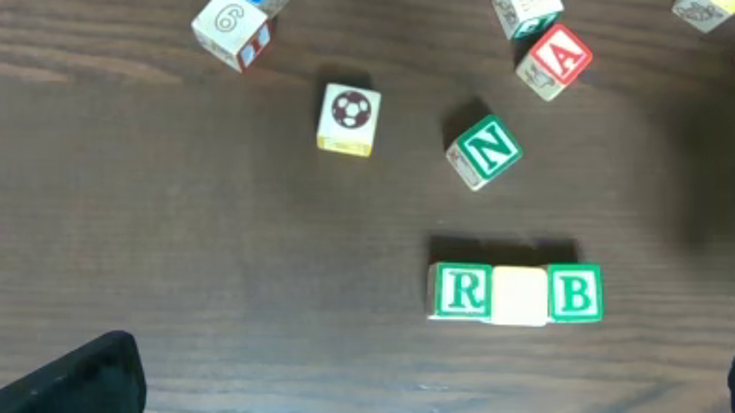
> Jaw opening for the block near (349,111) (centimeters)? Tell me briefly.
Side to side, the width of the block near (349,111) is about 2.9 cm.
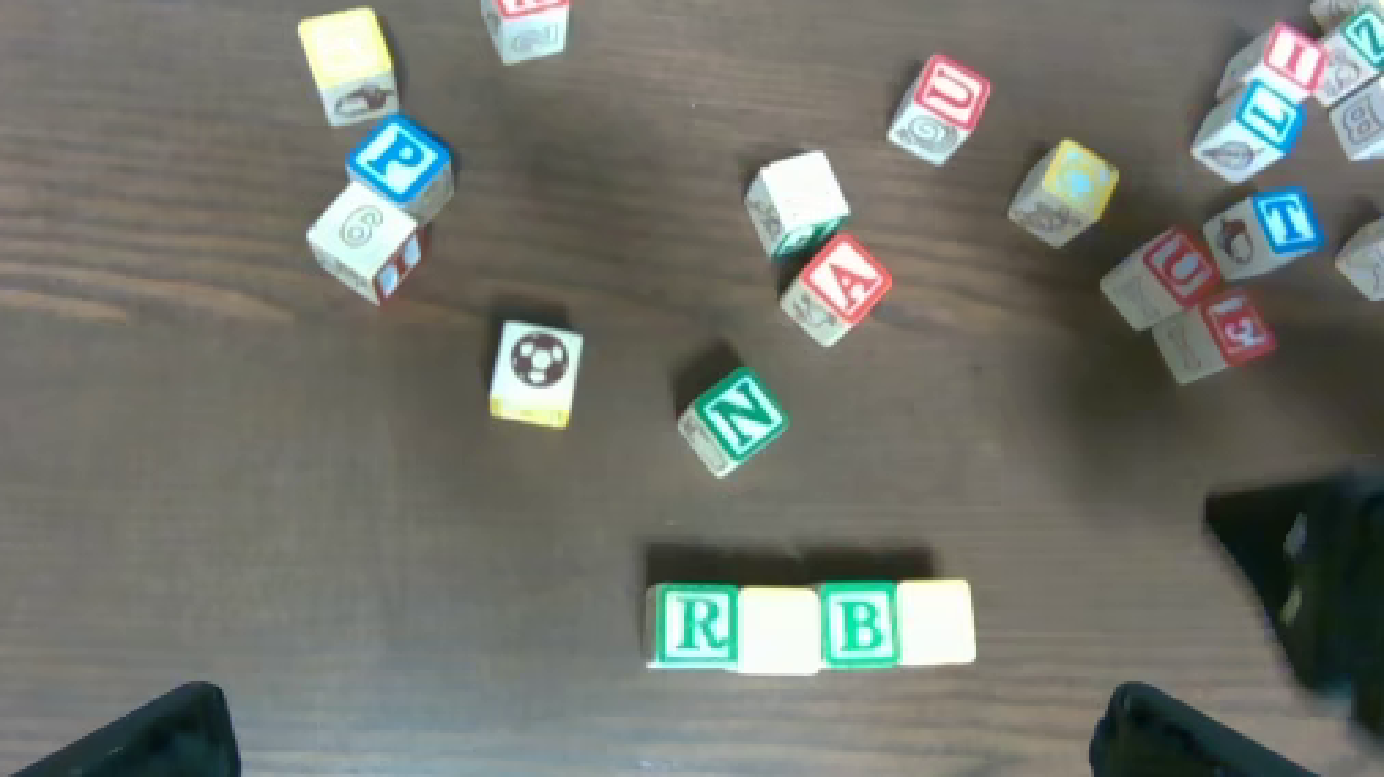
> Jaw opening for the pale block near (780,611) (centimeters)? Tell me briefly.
Side to side, the width of the pale block near (780,611) is about 3.1 cm.
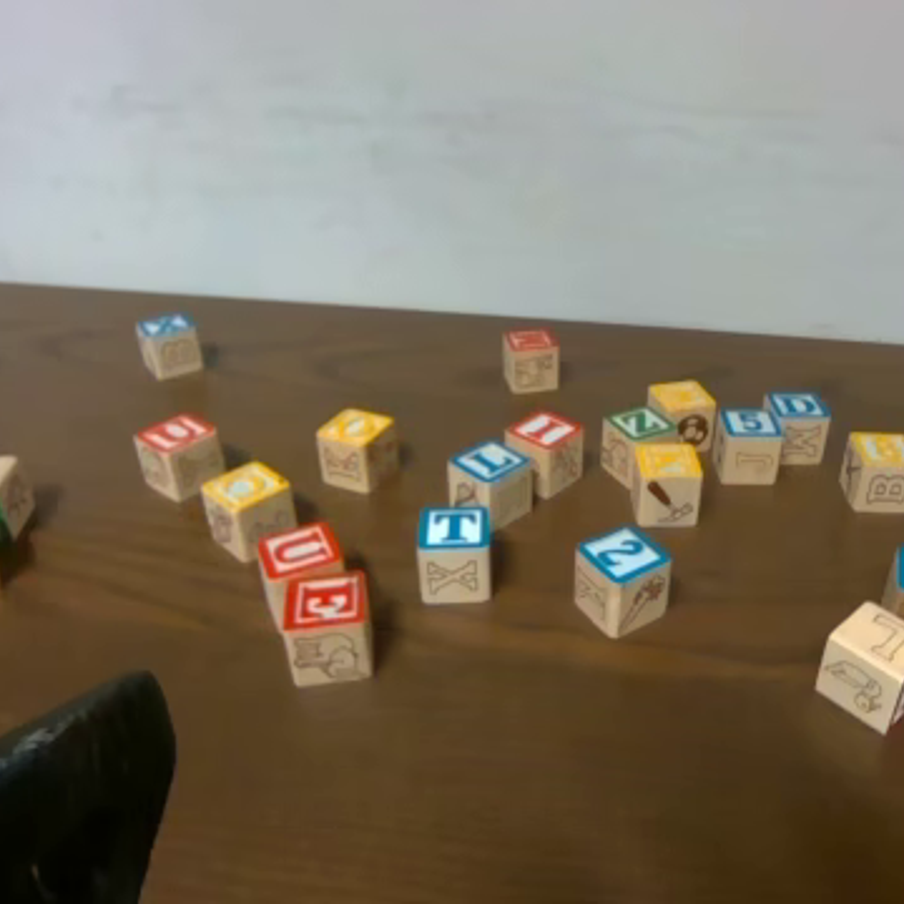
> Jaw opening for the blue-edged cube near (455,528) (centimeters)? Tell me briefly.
Side to side, the width of the blue-edged cube near (455,528) is about 3.0 cm.
